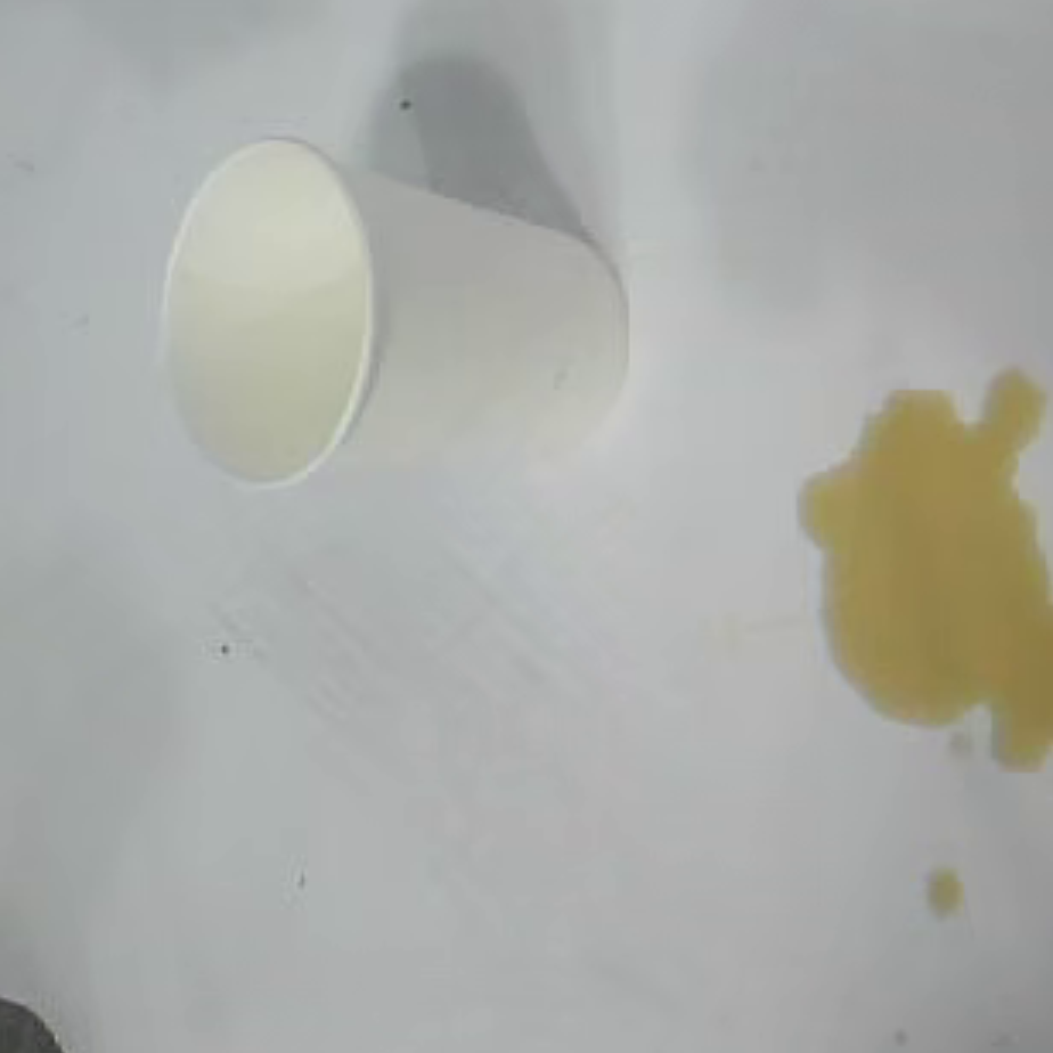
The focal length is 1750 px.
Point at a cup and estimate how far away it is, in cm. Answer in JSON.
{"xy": [459, 333], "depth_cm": 32.9}
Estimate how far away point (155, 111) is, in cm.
52.6
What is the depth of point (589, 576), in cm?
37.5
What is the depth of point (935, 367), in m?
0.316
